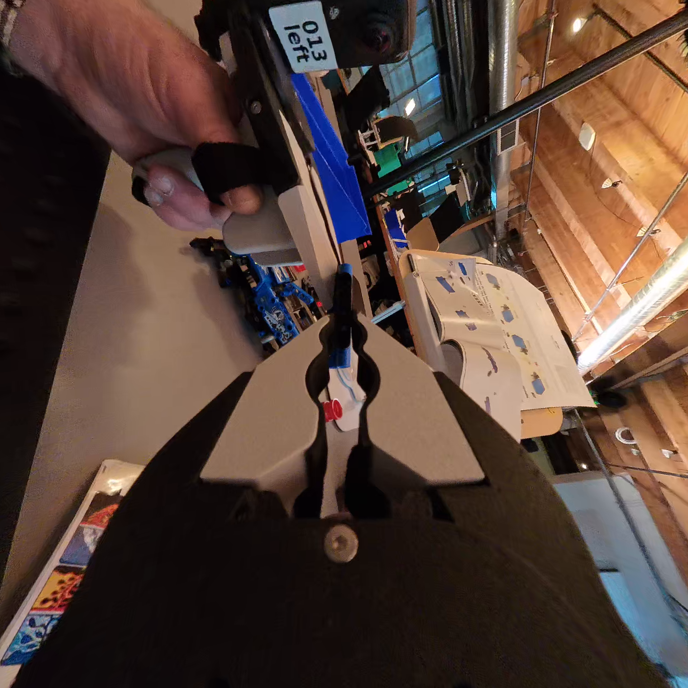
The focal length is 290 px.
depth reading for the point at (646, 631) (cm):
476.3
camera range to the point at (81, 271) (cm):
19.2
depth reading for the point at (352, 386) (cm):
53.4
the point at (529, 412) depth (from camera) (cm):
44.2
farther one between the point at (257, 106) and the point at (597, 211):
point at (597, 211)
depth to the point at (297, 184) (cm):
14.5
